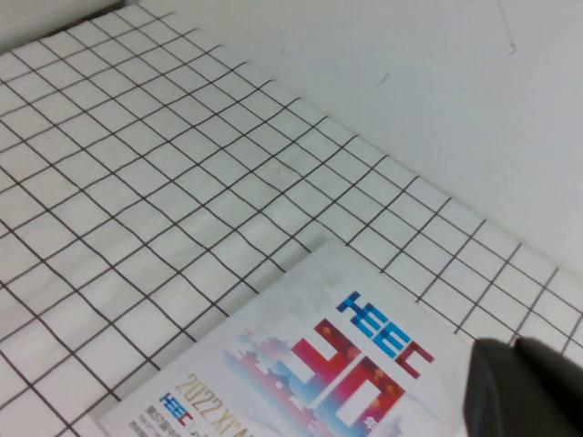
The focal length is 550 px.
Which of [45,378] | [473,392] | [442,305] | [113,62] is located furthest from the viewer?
[113,62]

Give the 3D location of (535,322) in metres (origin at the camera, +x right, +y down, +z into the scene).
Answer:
(0.259, 0.098, 0.589)

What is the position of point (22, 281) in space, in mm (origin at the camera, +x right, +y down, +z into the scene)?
(-242, 47, 505)

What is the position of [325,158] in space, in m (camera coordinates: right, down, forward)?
(0.045, -0.089, 0.682)

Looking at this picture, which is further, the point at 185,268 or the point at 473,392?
the point at 185,268

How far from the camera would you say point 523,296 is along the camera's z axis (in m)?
0.607

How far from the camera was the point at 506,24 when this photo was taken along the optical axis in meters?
0.525

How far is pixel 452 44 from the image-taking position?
57.1 cm

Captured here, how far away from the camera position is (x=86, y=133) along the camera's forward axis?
0.634 m

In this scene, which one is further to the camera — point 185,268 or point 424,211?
point 424,211

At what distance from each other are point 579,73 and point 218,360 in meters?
0.417

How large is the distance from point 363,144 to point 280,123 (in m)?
0.110

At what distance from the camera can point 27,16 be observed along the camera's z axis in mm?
751

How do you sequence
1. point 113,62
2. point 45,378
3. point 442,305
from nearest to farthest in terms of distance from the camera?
point 45,378 → point 442,305 → point 113,62

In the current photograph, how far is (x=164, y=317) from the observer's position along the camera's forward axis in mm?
510

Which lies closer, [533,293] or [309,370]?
[309,370]

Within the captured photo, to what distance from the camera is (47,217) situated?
1.814ft

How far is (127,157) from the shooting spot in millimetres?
623

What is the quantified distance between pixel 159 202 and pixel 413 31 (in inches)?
12.78

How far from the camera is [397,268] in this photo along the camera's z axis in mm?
598

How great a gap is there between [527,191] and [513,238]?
0.069 metres

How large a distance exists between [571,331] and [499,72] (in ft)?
0.925

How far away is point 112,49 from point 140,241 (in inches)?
12.45
